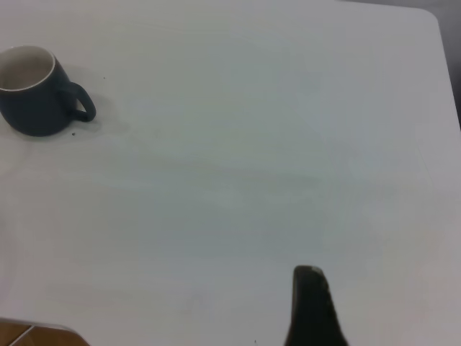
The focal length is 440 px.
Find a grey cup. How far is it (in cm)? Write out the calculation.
Position in the image: (32, 100)
Edge pixels: (24, 45), (56, 132)
Size in the image = sqrt((56 - 24)^2 + (132 - 45)^2) = 93 px
Actual size ≈ 10.8 cm
Depth = focal length * actual size / size in the image = 440 * 10.8 / 93 = 51.1 cm
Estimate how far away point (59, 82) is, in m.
0.514
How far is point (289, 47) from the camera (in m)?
0.641
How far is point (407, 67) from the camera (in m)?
0.623
